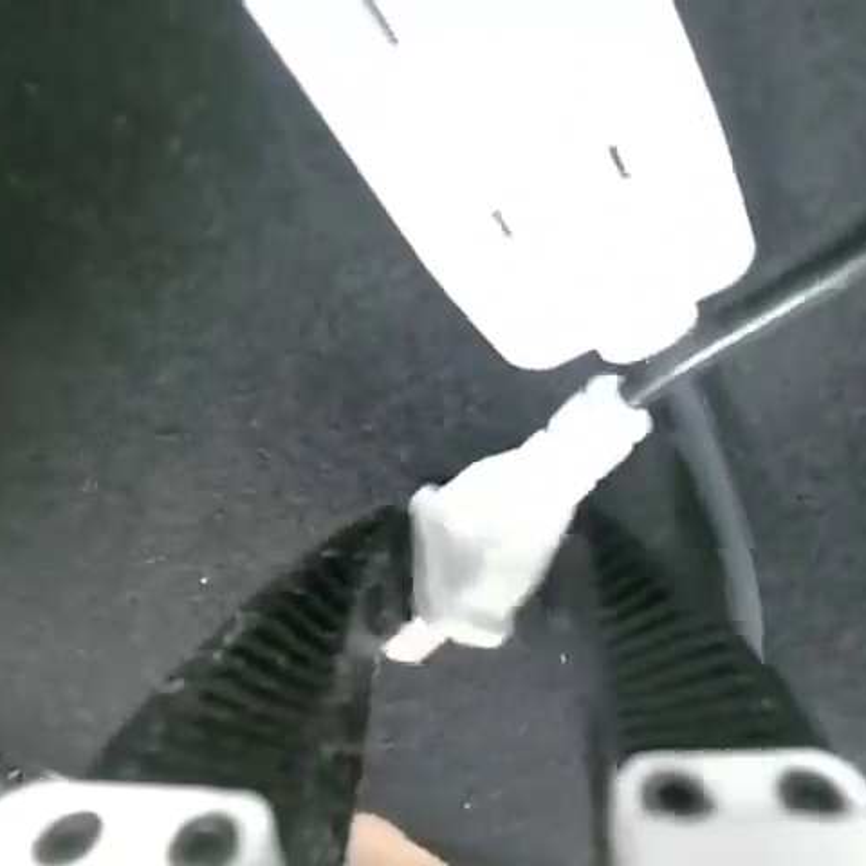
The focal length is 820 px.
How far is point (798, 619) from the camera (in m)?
0.133
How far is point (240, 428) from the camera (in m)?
0.120
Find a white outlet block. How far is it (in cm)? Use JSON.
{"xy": [520, 163], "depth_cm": 9.2}
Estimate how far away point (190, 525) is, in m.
0.132
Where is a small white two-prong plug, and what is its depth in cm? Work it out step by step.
Pixel: (464, 561)
Edge pixels: (450, 481), (557, 555)
Size in pixels = sqrt((557 - 450)^2 + (555 - 481)^2) = 130 px
Actual size ≈ 1.9 cm
Distance = focal length * actual size / size in pixels = 820 * 1.9 / 130 = 12.0 cm
